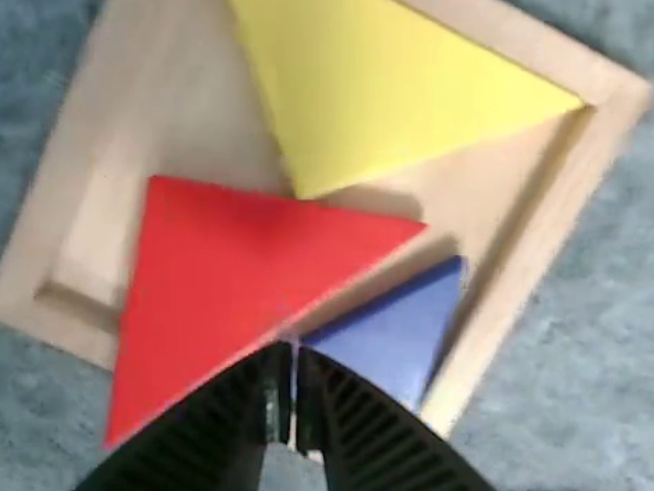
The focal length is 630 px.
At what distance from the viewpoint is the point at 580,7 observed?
14.9 centimetres

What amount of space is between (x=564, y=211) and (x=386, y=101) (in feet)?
0.17

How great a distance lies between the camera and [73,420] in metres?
0.17

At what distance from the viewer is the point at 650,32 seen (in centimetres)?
15.0

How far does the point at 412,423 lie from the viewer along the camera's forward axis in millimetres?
103

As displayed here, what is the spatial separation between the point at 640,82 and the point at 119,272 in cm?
13.4

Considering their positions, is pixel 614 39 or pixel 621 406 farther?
pixel 621 406

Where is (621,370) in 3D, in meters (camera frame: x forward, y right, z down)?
(0.170, 0.080, 0.034)

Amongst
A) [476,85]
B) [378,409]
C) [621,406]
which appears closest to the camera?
[378,409]

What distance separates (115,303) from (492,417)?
0.11 m

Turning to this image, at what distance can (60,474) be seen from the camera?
178 millimetres

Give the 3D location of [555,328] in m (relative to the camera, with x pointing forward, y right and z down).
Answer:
(0.167, 0.061, 0.022)

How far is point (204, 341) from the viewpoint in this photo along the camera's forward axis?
151 millimetres

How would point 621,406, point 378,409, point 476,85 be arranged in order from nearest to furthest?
point 378,409, point 476,85, point 621,406

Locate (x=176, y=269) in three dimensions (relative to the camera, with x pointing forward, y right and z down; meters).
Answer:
(0.149, -0.036, 0.006)

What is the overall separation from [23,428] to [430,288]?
118 millimetres

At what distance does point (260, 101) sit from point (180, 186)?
28mm

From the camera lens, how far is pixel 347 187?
15.7cm

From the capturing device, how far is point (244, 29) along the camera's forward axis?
0.14 meters

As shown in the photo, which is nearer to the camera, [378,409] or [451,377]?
[378,409]

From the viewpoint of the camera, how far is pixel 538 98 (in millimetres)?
144

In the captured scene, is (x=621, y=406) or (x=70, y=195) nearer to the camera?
(x=70, y=195)

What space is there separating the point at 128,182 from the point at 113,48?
32mm
